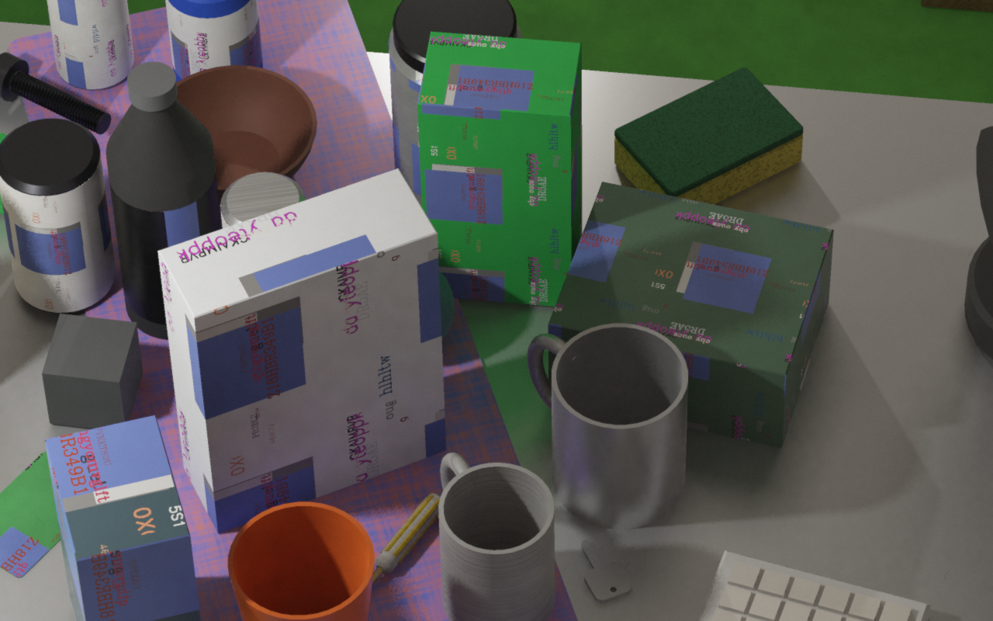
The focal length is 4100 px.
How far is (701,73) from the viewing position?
4064 mm

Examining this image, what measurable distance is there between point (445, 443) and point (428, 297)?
0.144m

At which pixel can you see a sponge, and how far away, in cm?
(711,141), 270.5 cm

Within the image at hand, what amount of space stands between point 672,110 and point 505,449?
0.286 meters

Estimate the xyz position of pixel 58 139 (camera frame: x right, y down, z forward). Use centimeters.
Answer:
(-27.6, -10.8, 259.1)

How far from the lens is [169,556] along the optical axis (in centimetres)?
234.7

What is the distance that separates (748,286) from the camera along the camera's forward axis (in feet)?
8.431

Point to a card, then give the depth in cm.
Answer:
(28,518), 255.1 cm

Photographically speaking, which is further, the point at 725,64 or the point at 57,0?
the point at 725,64

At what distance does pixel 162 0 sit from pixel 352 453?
1.672 m

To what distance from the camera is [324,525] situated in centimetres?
241.7

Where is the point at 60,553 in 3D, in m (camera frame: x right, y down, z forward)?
(-0.269, 0.150, 2.534)

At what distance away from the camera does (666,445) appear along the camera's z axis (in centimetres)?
249.3

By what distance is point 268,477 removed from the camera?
8.265 feet

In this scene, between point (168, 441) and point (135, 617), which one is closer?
point (135, 617)

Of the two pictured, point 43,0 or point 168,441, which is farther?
point 43,0

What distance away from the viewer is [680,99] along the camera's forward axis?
2.730 meters

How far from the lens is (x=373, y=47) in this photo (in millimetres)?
4095

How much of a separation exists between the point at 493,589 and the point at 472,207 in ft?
0.904
